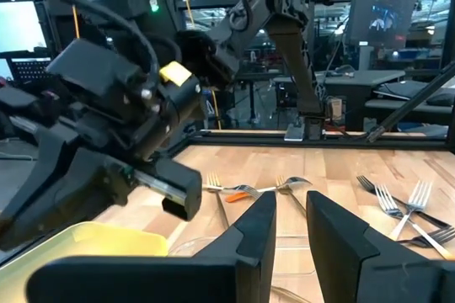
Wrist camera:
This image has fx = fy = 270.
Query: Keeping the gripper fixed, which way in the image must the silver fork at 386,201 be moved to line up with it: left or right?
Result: Left.
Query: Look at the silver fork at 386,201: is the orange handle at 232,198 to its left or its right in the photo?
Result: Left.
